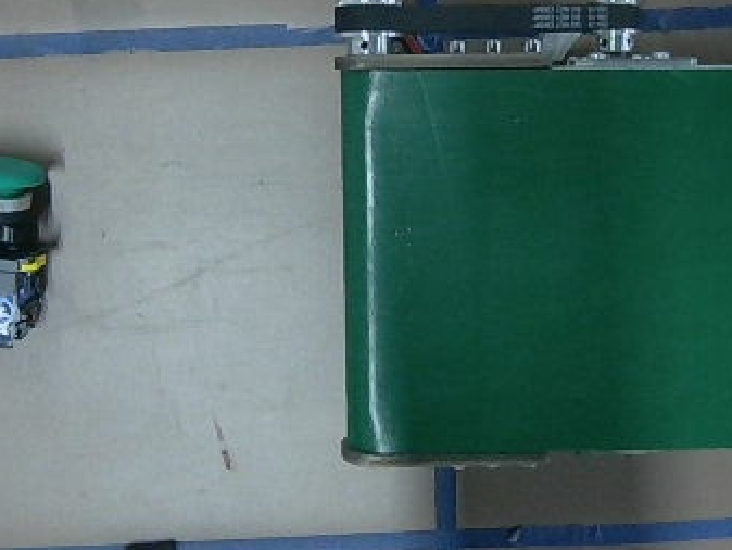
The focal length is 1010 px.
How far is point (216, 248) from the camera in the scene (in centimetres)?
46.3

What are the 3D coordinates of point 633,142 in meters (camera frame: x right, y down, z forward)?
(0.101, -0.050, 0.375)

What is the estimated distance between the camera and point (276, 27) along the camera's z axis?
0.440 m

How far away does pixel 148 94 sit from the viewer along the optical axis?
1.472 ft

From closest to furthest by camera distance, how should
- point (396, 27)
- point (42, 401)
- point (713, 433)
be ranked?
point (396, 27) < point (713, 433) < point (42, 401)

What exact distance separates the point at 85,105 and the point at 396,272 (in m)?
0.169

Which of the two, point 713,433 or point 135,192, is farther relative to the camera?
point 135,192

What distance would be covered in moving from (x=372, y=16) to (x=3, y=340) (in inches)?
8.48

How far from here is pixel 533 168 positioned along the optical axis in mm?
378

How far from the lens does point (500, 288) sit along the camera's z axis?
0.388 meters

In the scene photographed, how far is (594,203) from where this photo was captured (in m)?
0.381

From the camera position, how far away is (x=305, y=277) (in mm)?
464

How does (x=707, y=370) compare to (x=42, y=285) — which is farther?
(x=42, y=285)

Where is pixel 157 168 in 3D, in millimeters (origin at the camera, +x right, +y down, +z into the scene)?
(-94, -48, 456)

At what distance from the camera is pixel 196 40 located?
44.3 centimetres

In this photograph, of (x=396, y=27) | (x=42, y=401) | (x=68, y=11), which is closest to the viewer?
(x=396, y=27)

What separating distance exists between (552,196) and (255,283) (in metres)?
0.152

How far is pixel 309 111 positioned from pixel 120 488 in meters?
0.199

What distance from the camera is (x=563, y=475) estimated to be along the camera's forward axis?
0.481 metres

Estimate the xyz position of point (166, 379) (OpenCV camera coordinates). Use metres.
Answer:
(-0.093, 0.048, 0.476)

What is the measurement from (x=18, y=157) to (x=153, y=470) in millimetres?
158

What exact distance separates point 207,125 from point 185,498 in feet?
0.580
